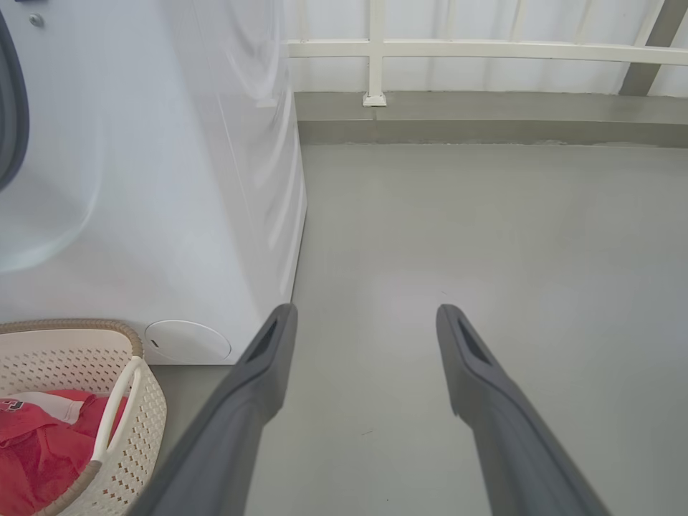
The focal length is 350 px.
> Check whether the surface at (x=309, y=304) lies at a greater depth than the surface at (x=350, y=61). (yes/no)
No.
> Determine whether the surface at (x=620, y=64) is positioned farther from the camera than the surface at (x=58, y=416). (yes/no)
Yes.
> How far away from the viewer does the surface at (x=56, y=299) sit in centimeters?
39.5 centimetres.
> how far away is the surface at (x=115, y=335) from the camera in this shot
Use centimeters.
41.4 centimetres.
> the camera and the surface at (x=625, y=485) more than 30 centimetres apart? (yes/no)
Yes.
